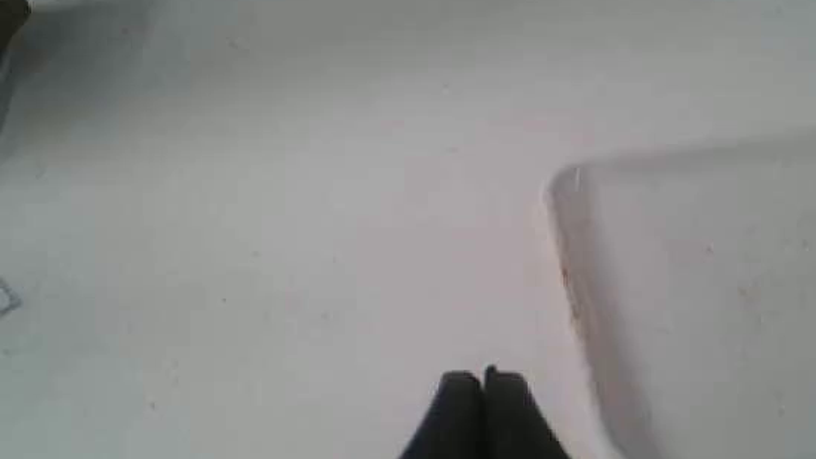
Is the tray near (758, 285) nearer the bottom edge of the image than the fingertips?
no

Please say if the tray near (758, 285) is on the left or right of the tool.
right

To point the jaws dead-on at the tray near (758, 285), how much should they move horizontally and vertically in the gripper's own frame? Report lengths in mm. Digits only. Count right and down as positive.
(122, 63)

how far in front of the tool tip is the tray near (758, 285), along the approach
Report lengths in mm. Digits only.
190

